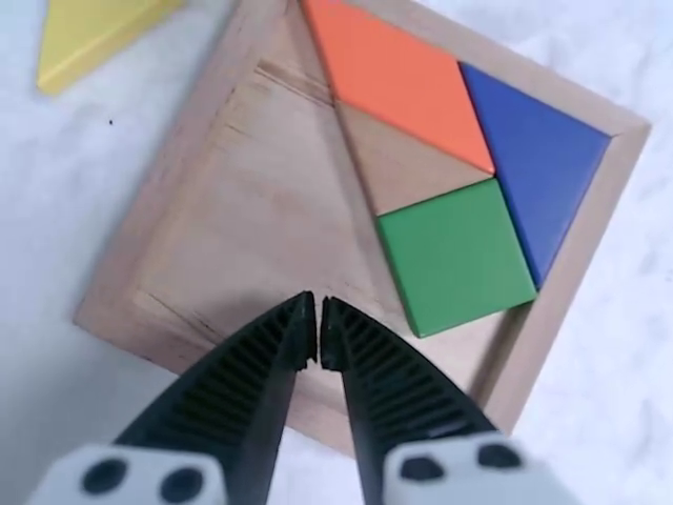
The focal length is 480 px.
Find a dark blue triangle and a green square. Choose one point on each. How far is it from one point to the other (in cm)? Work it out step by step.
Dark blue triangle: pixel (536, 169), depth ≈ 13.2 cm
Green square: pixel (457, 254), depth ≈ 13.0 cm
Gap in the image plane ≈ 3.2 cm
Depth gap = 13.2 − 13.0 = 0.2 cm
Distance = √(gap in the image plane² + depth gap²) = √(3.2² + 0.2²) = 3.2 cm
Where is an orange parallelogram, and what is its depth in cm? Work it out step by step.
Pixel: (400, 79)
Edges: (382, 120), (421, 41)
Apparent size = √((421 − 382)² + (120 − 41)²) = 88 px
Real size ≈ 2.5 cm
Depth = focal length × real size ÷ apparent size = 480 × 2.5 ÷ 88 = 13.6 cm
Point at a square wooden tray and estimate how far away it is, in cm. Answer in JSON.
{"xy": [145, 225], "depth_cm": 13.5}
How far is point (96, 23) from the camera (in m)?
0.14
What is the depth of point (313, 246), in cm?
13.8
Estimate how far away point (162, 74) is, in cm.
14.2
